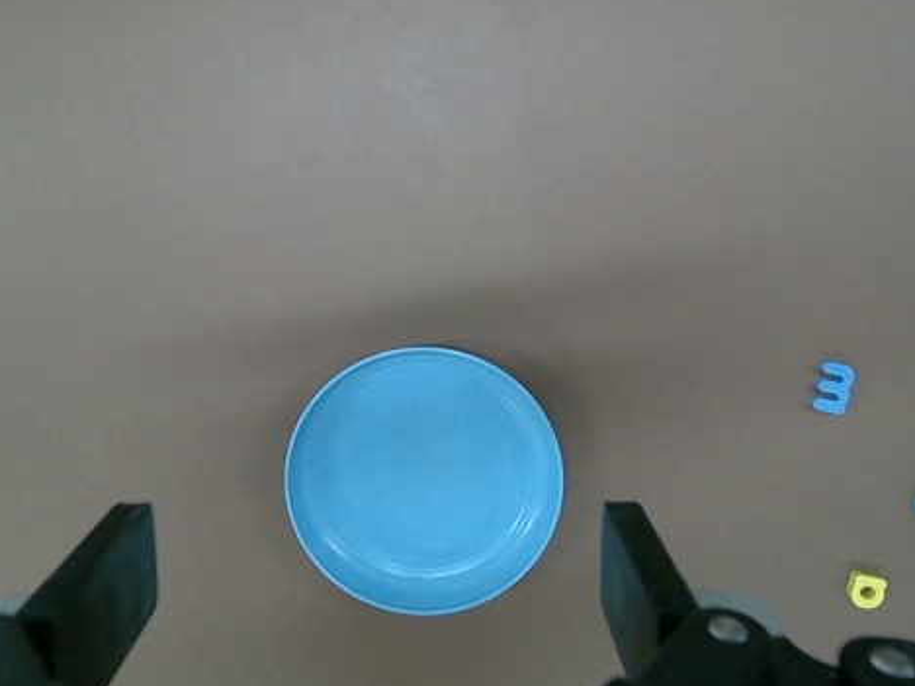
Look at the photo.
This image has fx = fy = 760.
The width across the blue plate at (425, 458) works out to 19.7cm.
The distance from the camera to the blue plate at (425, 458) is 55.3cm.
